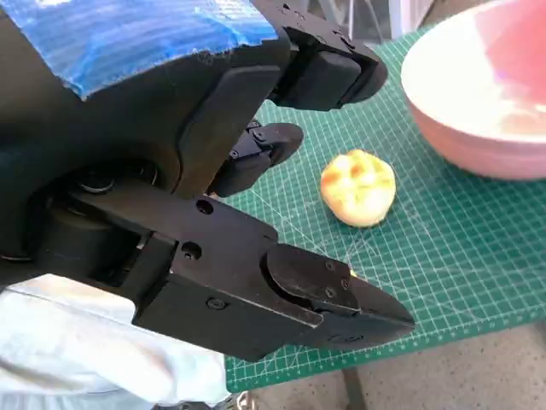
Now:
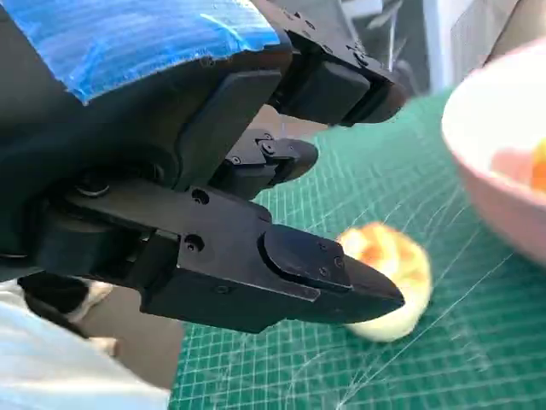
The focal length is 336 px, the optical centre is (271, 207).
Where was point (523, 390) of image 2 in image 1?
[448, 242]
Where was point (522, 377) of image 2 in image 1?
[448, 236]
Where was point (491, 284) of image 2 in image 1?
[434, 185]
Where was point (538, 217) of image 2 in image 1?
[457, 136]
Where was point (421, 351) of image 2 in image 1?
[390, 230]
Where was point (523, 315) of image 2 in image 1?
[452, 201]
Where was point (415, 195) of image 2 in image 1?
[383, 126]
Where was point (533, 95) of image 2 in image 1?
[466, 47]
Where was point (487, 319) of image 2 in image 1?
[431, 206]
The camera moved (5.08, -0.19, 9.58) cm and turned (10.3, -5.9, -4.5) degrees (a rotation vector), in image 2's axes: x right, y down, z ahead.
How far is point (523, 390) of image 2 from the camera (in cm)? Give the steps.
Same point in image 1: (448, 242)
Lens distortion: small
Corrected for the turn = (448, 242) rotated by (-10.3, 5.9, 4.5) degrees = (497, 326)
Disparity in y = 326 − 390 = -64 px
Pixels from centre = 326 − 207 = 119 px
Depth = (focal length × move down − pixels from centre × move ahead) ÷ disparity = (336 × (-0.19) − 119 × 9.58) ÷ (-64) = (-63.84 − 1140.02) ÷ (-64) = -1203.86 ÷ (-64) = 18.8 cm
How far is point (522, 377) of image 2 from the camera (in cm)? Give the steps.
Same point in image 1: (448, 236)
Lens distortion: small
Corrected for the turn = (448, 236) rotated by (-10.3, 5.9, 4.5) degrees = (497, 319)
Disparity in y = 319 − 377 = -58 px
Pixels from centre = 319 − 207 = 112 px
Depth = (focal length × move down − pixels from centre × move ahead) ÷ disparity = (336 × (-0.19) − 112 × 9.58) ÷ (-58) = (-63.84 − 1072.96) ÷ (-58) = -1136.8 ÷ (-58) = 19.6 cm
